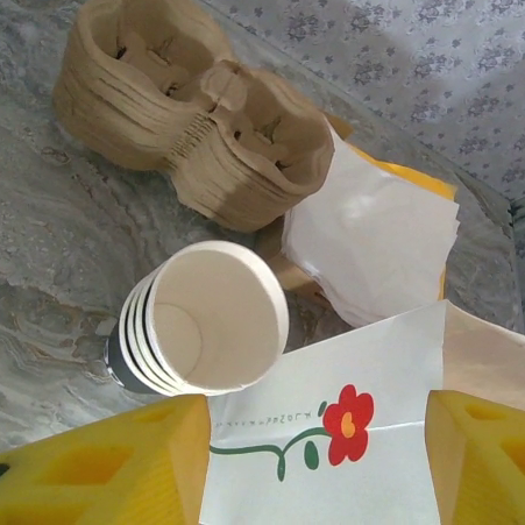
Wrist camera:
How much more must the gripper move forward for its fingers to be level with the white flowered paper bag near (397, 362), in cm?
11.1 cm
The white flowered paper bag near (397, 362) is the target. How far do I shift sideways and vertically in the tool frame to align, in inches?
1.6 in right, 3.1 in down
